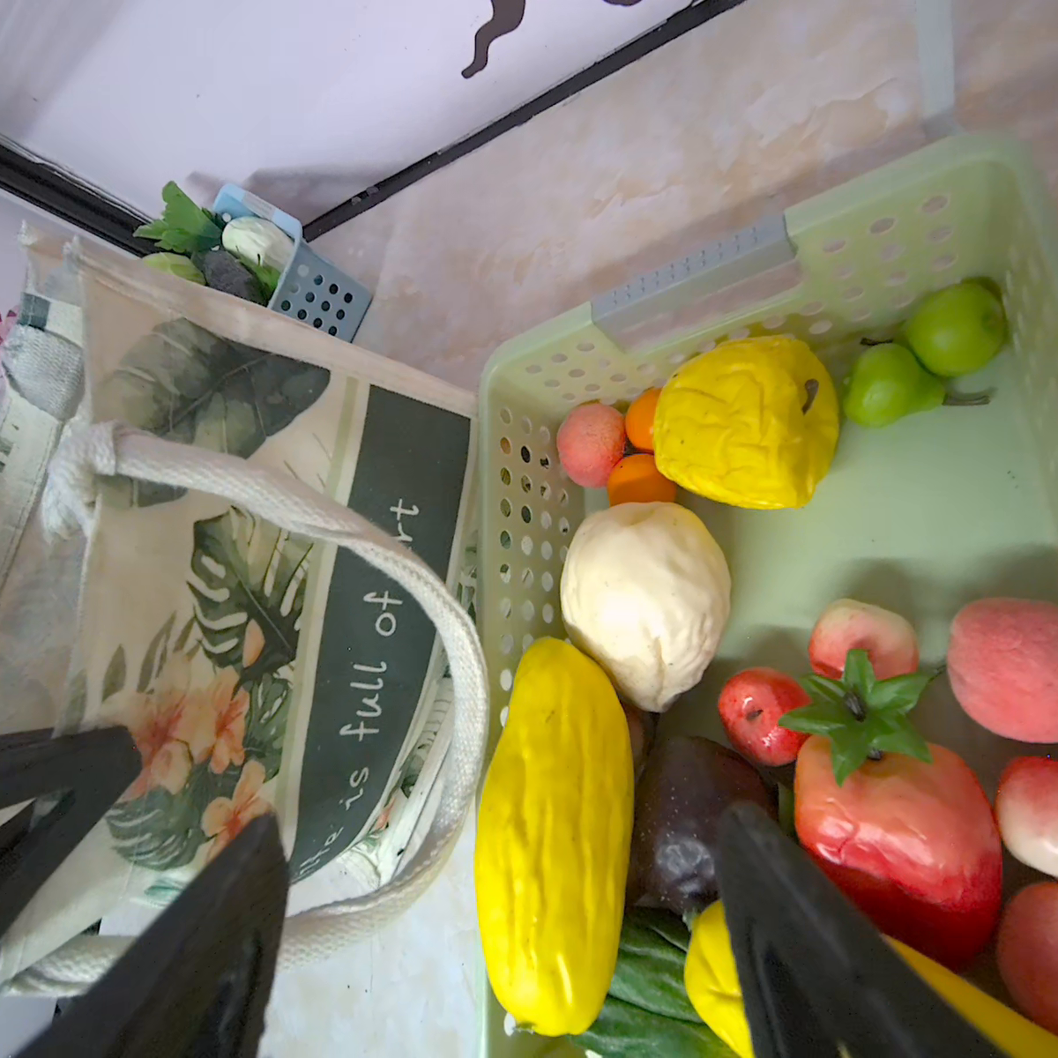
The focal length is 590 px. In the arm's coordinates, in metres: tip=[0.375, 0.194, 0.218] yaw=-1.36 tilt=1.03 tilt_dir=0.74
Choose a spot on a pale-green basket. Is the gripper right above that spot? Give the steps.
Pale-green basket: pixel (962, 523)
Where the gripper would land: (797, 781)
Offset right in the picture ≈ 0.068 m
Offset up in the picture ≈ 0.085 m
Picture right, in the arm's axes = (cos(yaw), sin(yaw)) = (cos(-1.36), sin(-1.36)) = (0.209, -0.978)
Picture up, in the arm's axes = (-sin(yaw), cos(yaw)) = (0.978, 0.209)
Move = offset right × picture right + offset up × picture up = 0.068 × (0.209, -0.978) + 0.085 × (0.978, 0.209) = (0.097, -0.049) m
Target = tip + move = (0.375, 0.194) + (0.097, -0.049) = (0.472, 0.145) m
Distance to move = √(0.097² + (-0.049)²) = 0.109 m
Lined up (within 0.02 m)? 0.109 ≥ 0.02, so no
